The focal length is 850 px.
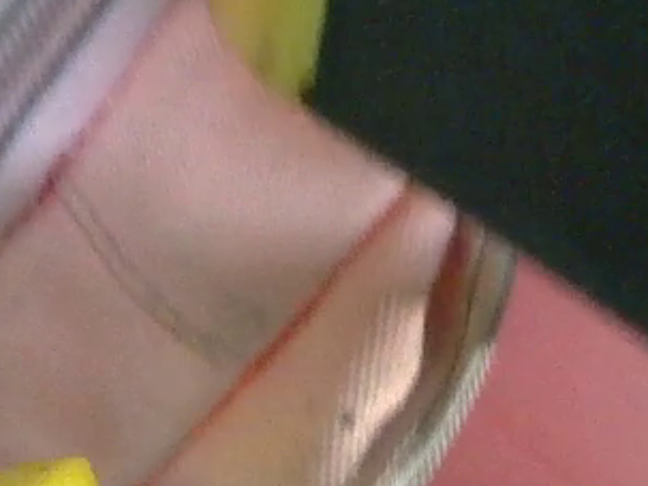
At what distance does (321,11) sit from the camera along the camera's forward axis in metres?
0.068

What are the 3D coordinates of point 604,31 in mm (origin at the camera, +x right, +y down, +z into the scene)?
(18, -14, 53)

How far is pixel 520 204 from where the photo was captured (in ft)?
0.189

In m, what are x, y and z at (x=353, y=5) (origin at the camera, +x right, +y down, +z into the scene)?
(0.002, -0.019, 0.065)

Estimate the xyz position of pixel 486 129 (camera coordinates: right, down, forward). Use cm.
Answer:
(1.2, -0.8, 5.9)

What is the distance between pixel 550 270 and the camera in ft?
0.186

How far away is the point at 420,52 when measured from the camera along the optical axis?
2.44 inches

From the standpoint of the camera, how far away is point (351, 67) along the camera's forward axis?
66 mm

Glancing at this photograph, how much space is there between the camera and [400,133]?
0.063 metres

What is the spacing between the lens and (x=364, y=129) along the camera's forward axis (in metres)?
0.065

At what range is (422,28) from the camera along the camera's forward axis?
6.2cm

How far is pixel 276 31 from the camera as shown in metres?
0.071
